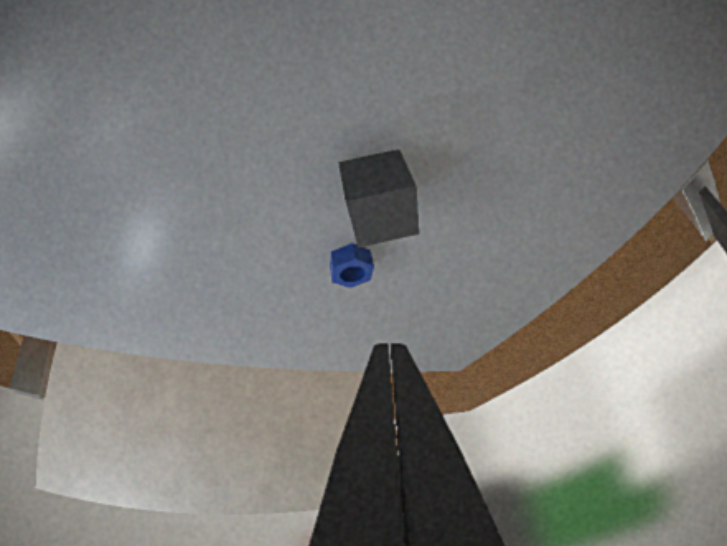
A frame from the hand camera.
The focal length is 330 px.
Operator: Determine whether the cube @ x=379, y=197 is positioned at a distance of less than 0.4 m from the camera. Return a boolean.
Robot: True
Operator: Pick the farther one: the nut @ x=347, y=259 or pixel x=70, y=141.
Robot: The nut @ x=347, y=259
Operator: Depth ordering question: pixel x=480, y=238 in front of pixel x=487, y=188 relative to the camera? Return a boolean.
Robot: False
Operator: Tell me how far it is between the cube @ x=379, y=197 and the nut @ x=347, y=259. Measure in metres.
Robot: 0.083 m
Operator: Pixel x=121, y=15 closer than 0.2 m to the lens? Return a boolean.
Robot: True
